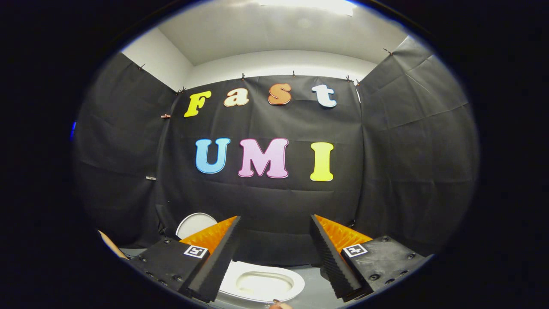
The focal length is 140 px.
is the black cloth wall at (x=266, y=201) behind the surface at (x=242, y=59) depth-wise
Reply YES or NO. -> NO
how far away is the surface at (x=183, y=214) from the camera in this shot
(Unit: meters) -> Approximately 0.961 m
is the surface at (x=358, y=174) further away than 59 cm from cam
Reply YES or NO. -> YES
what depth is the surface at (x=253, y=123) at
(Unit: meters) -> Approximately 1.063 m
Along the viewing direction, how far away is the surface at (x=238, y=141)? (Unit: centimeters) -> Approximately 103.3 cm
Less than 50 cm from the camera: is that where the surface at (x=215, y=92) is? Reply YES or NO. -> NO
